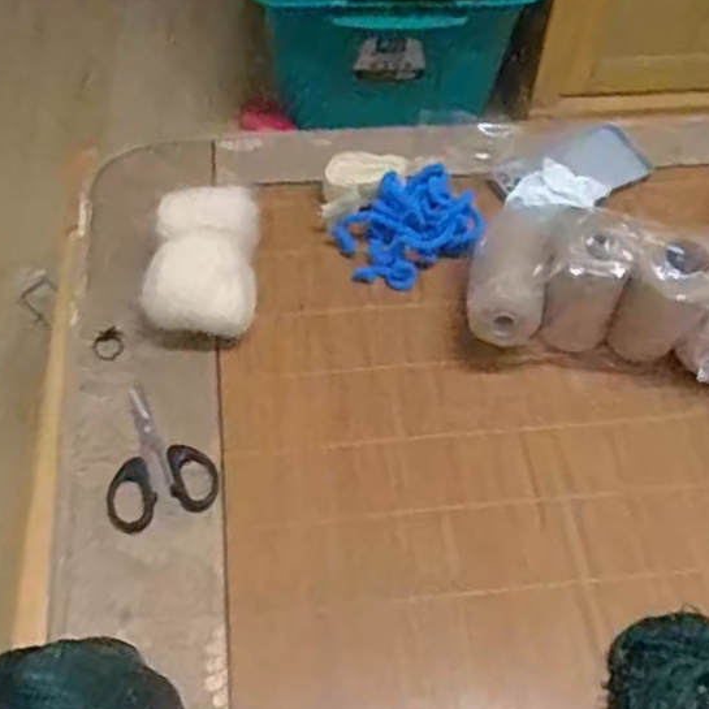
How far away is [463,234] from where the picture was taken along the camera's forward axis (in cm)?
71.2

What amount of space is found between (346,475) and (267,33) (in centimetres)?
97.9

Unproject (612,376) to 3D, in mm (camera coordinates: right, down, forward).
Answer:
(206, 18, 668)

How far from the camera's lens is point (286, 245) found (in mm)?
719

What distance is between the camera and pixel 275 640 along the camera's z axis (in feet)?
1.823

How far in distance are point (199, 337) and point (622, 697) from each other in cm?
39.8

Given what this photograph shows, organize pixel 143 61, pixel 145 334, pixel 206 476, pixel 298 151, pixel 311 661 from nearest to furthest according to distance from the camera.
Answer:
1. pixel 311 661
2. pixel 206 476
3. pixel 145 334
4. pixel 298 151
5. pixel 143 61

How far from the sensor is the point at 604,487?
0.613 metres

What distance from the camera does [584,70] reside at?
143.8 centimetres

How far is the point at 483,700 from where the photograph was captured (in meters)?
0.537

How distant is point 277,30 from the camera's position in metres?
1.345

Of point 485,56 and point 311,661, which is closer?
point 311,661

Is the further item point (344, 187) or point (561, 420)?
point (344, 187)

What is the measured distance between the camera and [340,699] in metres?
0.540

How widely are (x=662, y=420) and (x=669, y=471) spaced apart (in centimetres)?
4.4

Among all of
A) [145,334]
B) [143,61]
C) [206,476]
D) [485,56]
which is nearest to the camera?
[206,476]

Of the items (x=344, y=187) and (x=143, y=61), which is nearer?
(x=344, y=187)

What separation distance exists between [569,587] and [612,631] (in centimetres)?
3.8

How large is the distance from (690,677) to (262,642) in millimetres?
275

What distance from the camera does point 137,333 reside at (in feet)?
2.214

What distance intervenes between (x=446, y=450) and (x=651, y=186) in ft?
1.195

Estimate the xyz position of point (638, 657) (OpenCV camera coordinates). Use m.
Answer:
(0.184, 0.196, 0.544)

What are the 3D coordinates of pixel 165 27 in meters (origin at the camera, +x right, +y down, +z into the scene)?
(-0.385, -0.668, 1.698)
